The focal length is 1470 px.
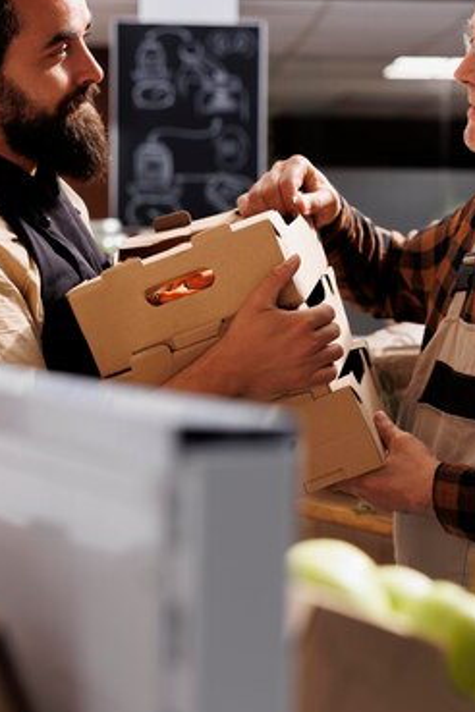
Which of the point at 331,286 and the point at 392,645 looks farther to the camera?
the point at 331,286

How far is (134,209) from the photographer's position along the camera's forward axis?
653 cm

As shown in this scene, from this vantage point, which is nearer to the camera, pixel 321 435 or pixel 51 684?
pixel 51 684

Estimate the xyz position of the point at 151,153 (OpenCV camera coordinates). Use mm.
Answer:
(-377, -891, 6472)

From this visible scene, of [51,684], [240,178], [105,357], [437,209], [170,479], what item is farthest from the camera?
[437,209]

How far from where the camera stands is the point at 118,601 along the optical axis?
0.81m

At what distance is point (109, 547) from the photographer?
2.65ft

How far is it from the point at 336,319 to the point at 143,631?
1.44 metres

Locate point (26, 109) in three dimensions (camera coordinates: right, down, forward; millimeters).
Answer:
(-345, -404, 2414)

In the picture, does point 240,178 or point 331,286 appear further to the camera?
point 240,178

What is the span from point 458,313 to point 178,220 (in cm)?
47

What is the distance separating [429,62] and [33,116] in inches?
252

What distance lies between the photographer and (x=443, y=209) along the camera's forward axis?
8910mm

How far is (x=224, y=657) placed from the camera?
0.75 metres

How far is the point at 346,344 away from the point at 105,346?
1.36 feet

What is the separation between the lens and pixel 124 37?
20.8 ft

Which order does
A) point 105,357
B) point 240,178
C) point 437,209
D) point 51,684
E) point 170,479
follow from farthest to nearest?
point 437,209, point 240,178, point 105,357, point 51,684, point 170,479

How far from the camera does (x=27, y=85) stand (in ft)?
7.90

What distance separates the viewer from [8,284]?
2086 millimetres

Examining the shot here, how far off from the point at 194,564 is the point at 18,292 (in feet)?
4.65

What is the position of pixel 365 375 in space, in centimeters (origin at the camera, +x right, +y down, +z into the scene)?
(21, 3, 234)

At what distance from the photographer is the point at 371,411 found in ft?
7.40

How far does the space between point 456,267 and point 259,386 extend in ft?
1.97
